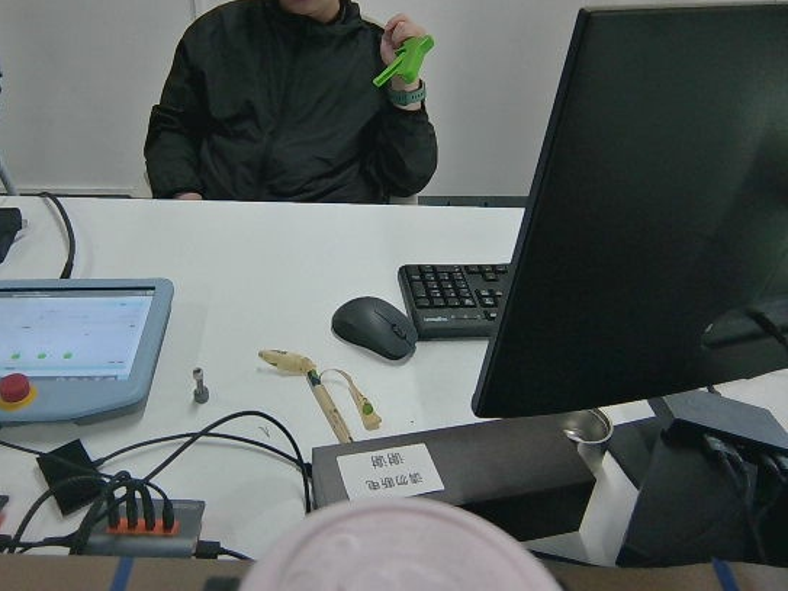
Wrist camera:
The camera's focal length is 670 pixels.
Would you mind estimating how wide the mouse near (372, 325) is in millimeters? 62 mm
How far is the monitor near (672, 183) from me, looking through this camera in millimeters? 416 mm
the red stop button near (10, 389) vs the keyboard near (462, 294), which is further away the keyboard
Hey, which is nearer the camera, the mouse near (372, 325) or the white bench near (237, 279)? the mouse
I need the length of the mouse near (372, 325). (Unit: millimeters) 101 mm
